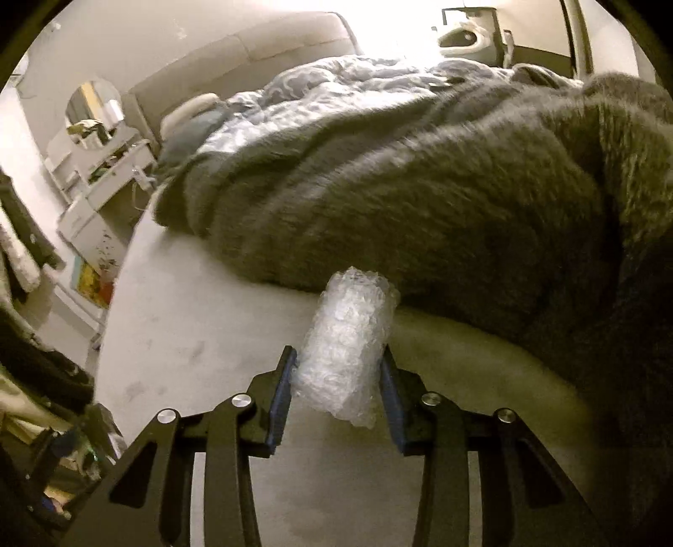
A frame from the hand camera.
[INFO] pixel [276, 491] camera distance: 10.7 centimetres
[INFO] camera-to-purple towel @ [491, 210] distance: not in the image
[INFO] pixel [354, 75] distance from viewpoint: 95.9 centimetres
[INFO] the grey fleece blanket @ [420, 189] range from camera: 10.1 centimetres
